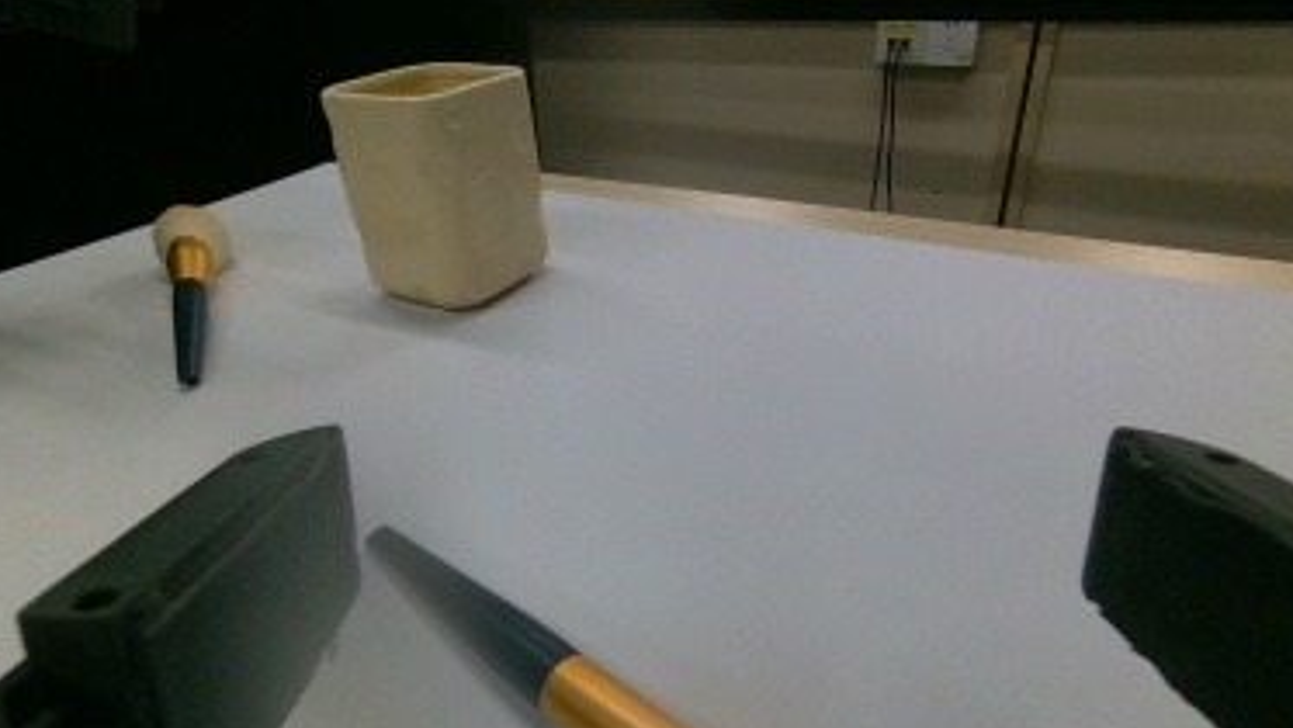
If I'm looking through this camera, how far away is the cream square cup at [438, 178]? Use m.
approx. 0.351 m
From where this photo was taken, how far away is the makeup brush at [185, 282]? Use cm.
approx. 40.5 cm
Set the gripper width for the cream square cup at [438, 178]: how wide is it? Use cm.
approx. 9.8 cm
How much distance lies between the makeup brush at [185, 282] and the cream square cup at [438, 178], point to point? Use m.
approx. 0.167 m
